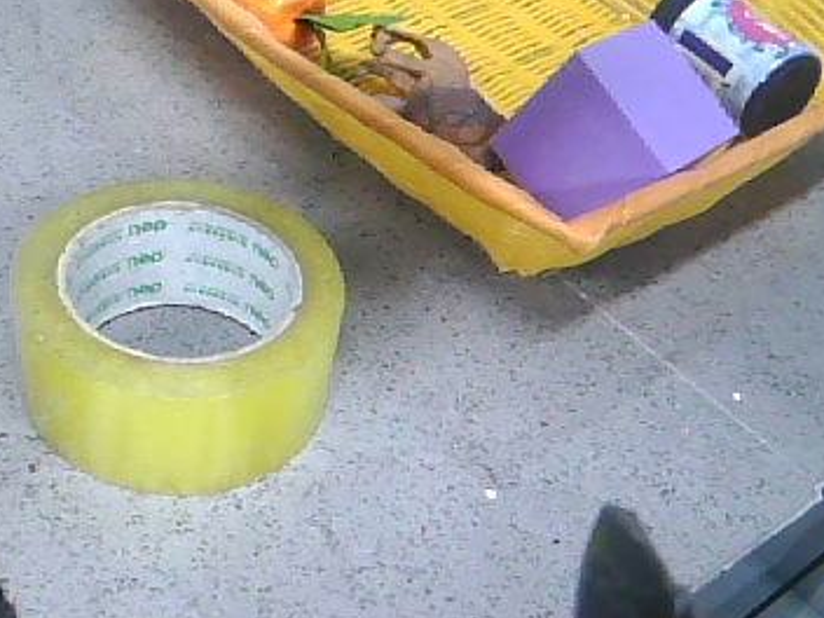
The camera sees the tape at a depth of 0.35 metres.
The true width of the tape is 0.10 metres.
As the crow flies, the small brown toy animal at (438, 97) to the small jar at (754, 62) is 0.16 metres.
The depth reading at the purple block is 0.44 metres.
